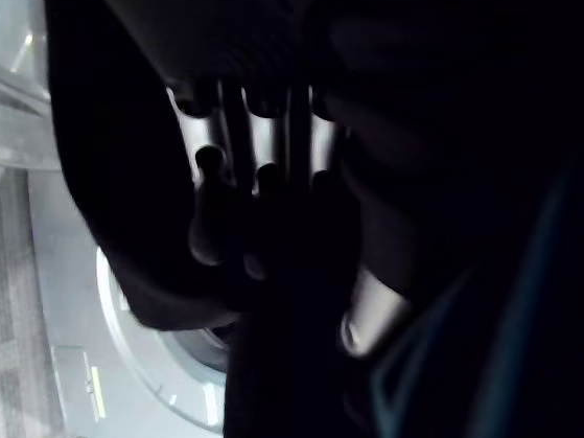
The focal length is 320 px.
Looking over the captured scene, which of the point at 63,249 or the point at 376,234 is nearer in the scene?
the point at 376,234

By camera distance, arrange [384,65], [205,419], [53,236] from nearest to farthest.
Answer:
[384,65] → [205,419] → [53,236]

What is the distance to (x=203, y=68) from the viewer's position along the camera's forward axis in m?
0.075

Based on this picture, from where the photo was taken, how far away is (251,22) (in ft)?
0.207

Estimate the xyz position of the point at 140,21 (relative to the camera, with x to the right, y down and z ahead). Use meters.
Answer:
(-0.031, -0.040, 0.066)

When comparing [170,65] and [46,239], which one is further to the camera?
[46,239]

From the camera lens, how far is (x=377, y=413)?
6.3 cm

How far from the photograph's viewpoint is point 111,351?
0.522 meters

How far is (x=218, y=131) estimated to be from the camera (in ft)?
0.298

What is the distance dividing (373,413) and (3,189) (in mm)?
775

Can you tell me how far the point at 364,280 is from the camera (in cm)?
7.9

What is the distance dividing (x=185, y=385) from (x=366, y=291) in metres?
0.487

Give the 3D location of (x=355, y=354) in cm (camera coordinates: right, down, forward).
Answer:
(1.3, 2.7, 6.1)

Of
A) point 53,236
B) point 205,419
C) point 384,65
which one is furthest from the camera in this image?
point 53,236

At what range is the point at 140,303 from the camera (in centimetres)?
14.2

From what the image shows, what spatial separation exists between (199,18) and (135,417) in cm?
62.0

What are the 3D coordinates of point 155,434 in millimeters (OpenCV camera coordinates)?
(-216, 340, 497)

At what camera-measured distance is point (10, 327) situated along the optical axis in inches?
22.61

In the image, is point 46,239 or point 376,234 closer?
point 376,234

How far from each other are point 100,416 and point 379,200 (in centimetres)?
68.3

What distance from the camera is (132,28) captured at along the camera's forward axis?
0.230ft

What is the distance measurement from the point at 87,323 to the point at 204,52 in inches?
23.99

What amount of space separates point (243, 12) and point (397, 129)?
0.120 ft
